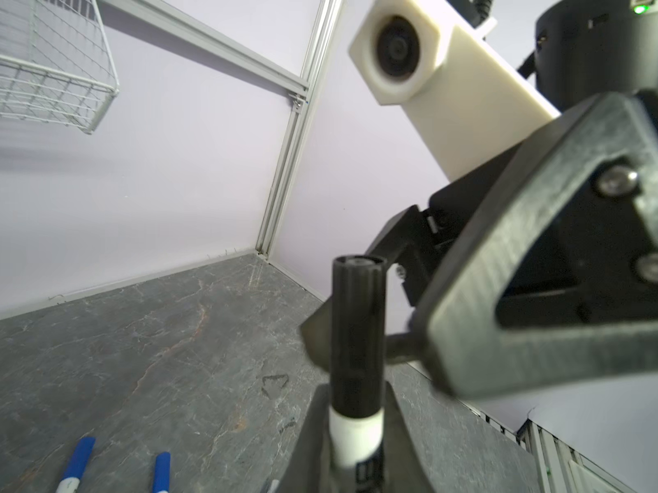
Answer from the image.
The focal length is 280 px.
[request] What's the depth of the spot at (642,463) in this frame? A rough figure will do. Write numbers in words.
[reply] Eighteen inches.
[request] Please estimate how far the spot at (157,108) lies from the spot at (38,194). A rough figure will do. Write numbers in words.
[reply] Seven inches.
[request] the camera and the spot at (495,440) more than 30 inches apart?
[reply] No.
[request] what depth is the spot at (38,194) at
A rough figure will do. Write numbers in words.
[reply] Fifteen inches.
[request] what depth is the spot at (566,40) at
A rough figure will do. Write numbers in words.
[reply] Five inches.
